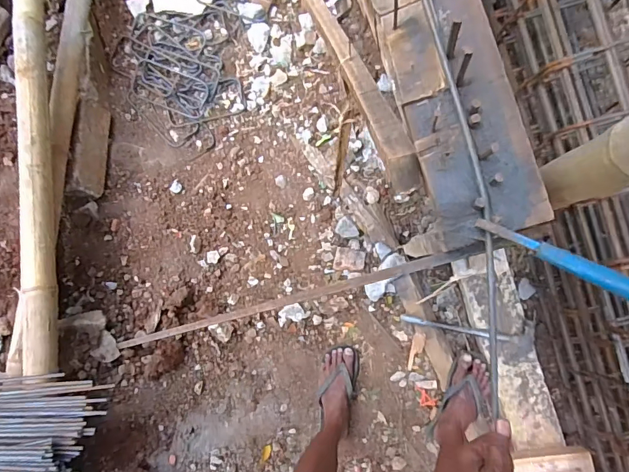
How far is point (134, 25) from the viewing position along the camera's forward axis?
1.282 meters

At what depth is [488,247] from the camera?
19.81 inches

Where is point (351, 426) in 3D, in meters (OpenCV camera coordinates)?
(0.103, 0.548, 1.205)

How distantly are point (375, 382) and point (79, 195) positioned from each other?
38.68 inches

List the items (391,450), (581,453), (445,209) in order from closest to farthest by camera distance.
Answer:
(445,209) → (581,453) → (391,450)

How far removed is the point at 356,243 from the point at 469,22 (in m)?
0.752

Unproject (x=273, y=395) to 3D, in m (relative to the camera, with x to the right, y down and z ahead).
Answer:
(-0.119, 0.463, 1.208)

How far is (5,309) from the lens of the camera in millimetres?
1080

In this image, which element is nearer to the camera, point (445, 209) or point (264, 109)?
point (445, 209)

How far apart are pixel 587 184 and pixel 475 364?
744 millimetres

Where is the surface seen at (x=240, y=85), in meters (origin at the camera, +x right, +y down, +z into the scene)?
(-0.231, -0.460, 1.305)

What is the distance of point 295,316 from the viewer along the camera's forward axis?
1.225 meters

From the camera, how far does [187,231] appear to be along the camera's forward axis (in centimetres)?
120.6

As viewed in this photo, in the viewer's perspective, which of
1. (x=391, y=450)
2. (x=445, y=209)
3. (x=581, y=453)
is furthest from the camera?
(x=391, y=450)

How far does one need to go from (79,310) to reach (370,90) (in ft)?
2.996

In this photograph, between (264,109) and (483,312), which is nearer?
(483,312)

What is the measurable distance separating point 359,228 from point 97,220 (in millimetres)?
737

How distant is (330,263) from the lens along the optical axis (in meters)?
1.224

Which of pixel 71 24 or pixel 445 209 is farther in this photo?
pixel 71 24

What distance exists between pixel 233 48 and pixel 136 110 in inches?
14.05

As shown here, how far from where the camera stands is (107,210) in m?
1.160

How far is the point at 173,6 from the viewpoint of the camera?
1302 mm

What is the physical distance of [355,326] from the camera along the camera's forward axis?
49.29 inches
